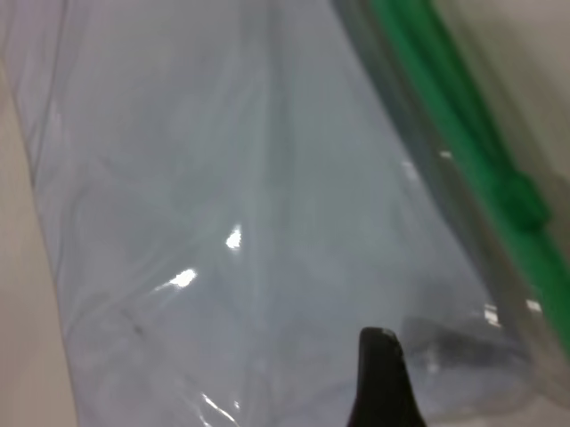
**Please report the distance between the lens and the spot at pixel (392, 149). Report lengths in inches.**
The spot at pixel (392, 149) sits about 6.4in away.

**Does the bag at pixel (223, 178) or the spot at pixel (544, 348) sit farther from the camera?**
Farther: the bag at pixel (223, 178)

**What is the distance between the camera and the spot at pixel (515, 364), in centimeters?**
Close to 14.1cm.

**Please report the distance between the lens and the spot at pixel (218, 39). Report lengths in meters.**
Somewhere near 0.208m.

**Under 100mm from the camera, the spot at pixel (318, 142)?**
No

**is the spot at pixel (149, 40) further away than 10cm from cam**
Yes

